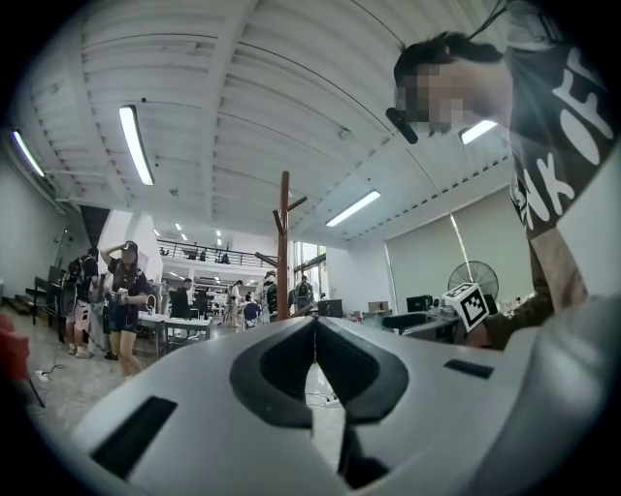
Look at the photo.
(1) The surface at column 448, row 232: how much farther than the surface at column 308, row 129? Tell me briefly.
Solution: by 1.05 meters
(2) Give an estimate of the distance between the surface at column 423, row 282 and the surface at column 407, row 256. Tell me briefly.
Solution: Estimated: 0.72 meters.
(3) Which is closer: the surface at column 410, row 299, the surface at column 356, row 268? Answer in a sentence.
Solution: The surface at column 410, row 299 is closest.
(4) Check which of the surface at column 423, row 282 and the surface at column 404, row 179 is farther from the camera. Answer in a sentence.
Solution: I'd go with the surface at column 423, row 282.
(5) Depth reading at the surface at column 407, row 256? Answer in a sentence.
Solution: The surface at column 407, row 256 sits about 3.17 meters away.
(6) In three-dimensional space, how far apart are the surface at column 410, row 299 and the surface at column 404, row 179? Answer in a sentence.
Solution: It's about 2.21 meters.
